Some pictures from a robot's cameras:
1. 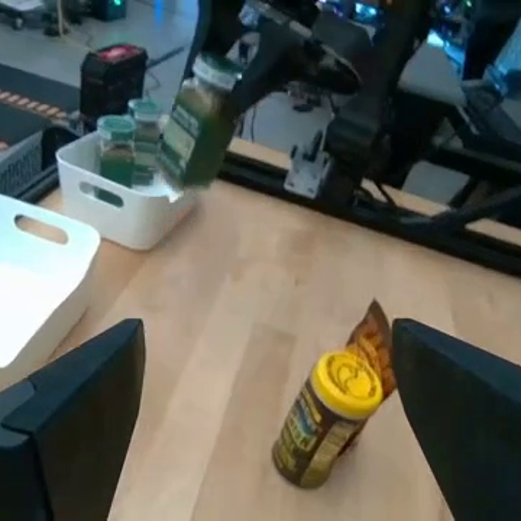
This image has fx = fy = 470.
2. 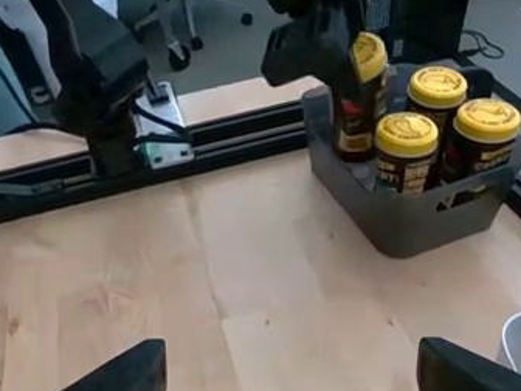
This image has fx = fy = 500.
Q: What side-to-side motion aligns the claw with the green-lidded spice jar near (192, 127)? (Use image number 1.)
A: That's 1.3 inches to the left.
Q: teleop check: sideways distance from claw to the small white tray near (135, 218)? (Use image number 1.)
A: 4.2 inches to the left, more or less.
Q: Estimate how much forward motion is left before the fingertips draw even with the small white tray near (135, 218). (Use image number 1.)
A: Something like 16.1 inches.
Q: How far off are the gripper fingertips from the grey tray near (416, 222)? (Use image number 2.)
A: approx 13.6 inches
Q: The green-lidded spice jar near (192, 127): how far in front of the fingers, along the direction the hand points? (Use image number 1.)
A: Approx. 11.0 inches.
